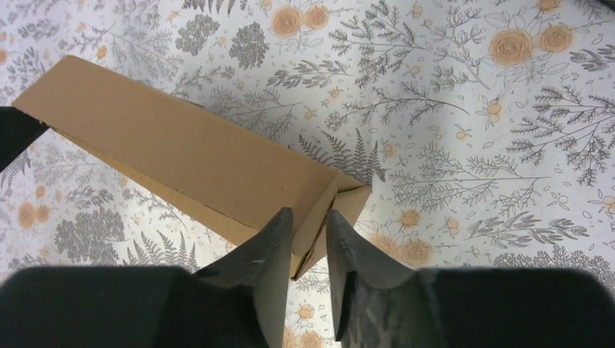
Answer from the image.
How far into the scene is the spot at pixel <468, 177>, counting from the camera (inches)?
About 13.3 inches.
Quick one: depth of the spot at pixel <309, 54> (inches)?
About 15.6 inches.
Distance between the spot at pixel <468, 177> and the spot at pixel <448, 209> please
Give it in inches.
About 1.6 inches.
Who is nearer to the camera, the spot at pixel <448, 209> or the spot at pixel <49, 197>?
The spot at pixel <448, 209>.
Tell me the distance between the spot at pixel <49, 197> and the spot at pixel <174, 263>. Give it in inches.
About 11.0 inches.
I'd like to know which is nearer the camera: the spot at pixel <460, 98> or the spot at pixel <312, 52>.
The spot at pixel <460, 98>.
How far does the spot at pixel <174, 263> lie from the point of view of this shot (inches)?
About 17.8 inches.
